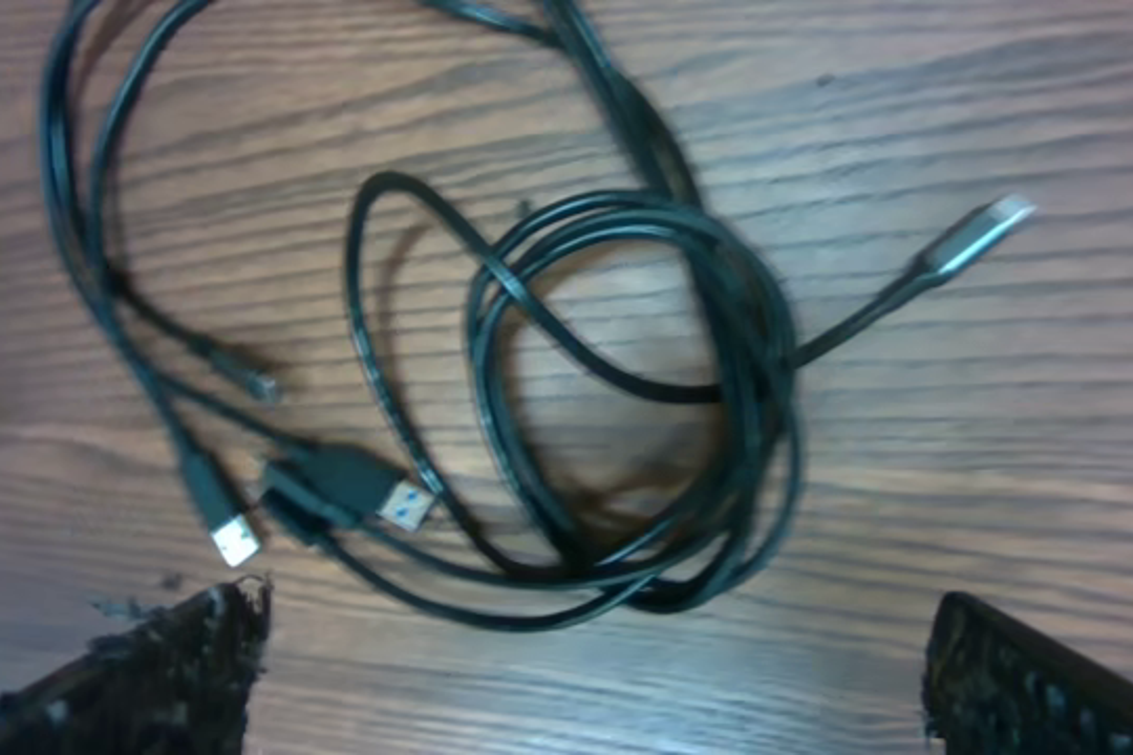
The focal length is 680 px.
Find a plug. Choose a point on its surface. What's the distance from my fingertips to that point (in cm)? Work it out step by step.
Where the fingertips would meet: at (603, 624), depth ≈ 9.5 cm
Plug: at (217, 500), depth ≈ 22.3 cm
Forward = object depth − fingertip depth = 22.3 − 9.5 = 12.8 cm
Right of the fingertips ≈ -12.8 cm
Down from the fingertips ≈ 0.7 cm
Straight-line distance = √(forward² + right² + down²) = √(12.8² + (-12.8)² + 0.7²) = 18.1 cm
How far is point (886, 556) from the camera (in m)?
0.195
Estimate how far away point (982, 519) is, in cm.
19.1
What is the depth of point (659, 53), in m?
0.200
